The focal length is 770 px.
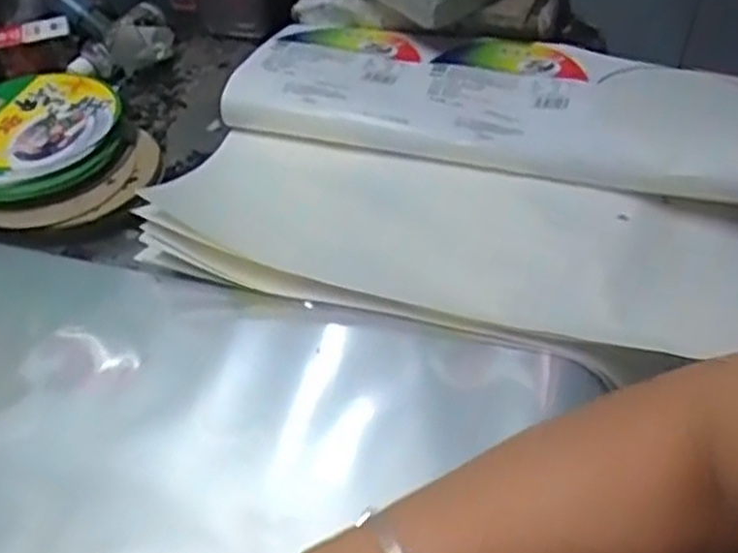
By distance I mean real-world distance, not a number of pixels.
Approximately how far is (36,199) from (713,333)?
541 millimetres

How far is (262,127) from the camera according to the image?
69.9 centimetres

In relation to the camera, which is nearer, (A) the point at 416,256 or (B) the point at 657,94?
(A) the point at 416,256

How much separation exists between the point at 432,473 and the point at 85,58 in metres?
0.52

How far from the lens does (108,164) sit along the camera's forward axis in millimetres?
659

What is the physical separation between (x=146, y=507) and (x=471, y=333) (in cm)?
28.0

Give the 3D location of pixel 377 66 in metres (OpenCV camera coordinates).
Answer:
(0.008, -0.195, 0.714)

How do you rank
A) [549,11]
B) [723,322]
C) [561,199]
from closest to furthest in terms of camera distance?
[723,322]
[561,199]
[549,11]

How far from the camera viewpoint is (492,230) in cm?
60.3

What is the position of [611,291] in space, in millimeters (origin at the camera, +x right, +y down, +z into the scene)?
(187, 12, 586)

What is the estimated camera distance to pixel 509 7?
69.9cm

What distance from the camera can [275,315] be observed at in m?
0.59

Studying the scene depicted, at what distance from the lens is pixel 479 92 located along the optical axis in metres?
0.69

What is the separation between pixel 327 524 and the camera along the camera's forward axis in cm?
58.2

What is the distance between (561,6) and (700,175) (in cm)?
27.0

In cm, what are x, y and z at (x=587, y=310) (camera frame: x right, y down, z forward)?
(16.6, 2.6, 57.8)

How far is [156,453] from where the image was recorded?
1.966ft

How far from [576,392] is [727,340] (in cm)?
13.5

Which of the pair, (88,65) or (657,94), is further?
(88,65)

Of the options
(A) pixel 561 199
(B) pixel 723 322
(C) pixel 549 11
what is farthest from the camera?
(C) pixel 549 11

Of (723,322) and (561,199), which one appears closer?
(723,322)

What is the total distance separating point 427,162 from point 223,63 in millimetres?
266

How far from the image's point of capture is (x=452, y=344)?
1.792ft
